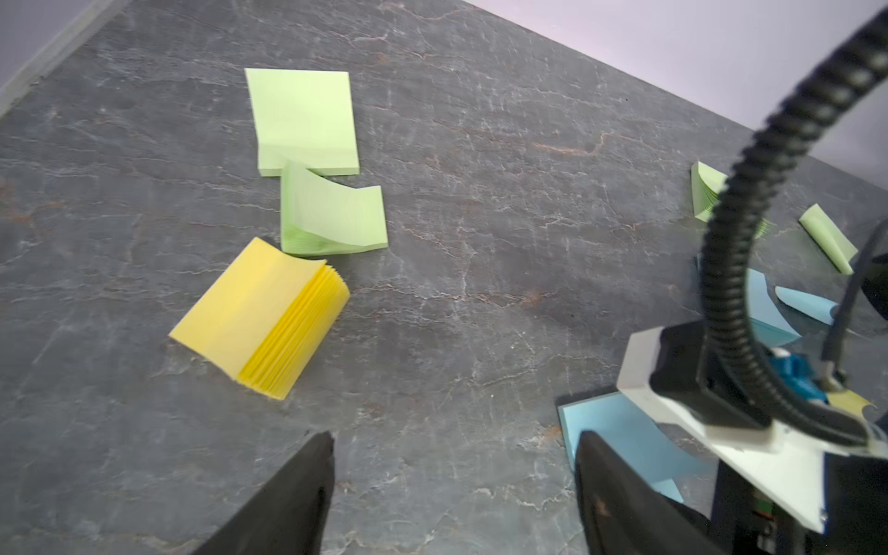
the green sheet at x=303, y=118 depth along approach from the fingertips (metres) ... 0.225
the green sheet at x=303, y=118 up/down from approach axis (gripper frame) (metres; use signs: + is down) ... -0.079
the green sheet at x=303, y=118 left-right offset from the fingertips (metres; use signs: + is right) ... -0.121
